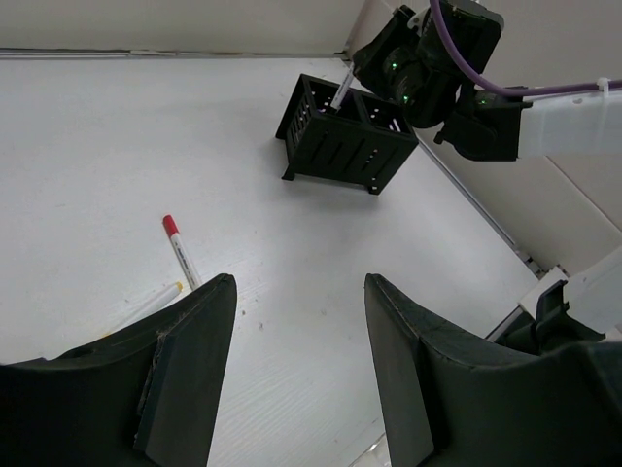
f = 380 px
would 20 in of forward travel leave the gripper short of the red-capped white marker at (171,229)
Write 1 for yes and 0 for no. 0
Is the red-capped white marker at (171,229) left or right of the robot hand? Left.
